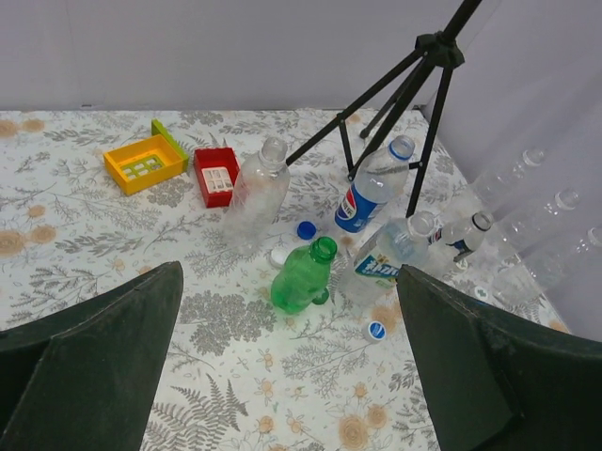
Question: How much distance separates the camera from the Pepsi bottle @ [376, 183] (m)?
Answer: 0.480

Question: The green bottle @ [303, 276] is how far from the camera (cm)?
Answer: 44.3

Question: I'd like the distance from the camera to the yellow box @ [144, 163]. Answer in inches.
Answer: 23.4

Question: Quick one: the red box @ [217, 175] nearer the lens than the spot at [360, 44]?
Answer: yes

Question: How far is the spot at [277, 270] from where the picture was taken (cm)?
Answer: 56.8

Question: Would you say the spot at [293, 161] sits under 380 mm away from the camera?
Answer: no

